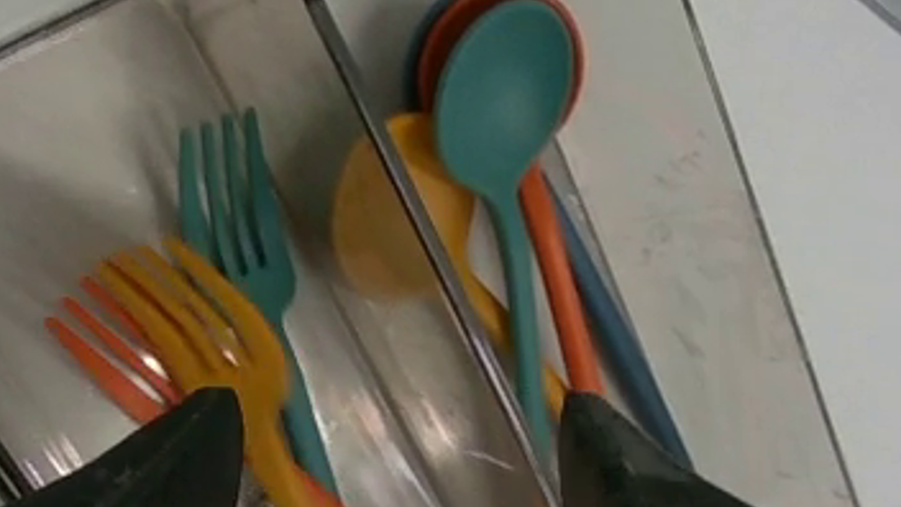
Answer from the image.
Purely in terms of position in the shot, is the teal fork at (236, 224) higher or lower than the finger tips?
Higher
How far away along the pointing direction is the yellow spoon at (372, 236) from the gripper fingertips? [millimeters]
73 mm
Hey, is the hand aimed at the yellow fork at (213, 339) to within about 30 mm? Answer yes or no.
No
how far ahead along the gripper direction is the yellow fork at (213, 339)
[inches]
1.8 in
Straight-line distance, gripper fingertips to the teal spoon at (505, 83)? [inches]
4.0 in
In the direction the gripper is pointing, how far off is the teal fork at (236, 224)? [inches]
2.7 in
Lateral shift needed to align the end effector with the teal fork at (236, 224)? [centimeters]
Left by 3.7 cm
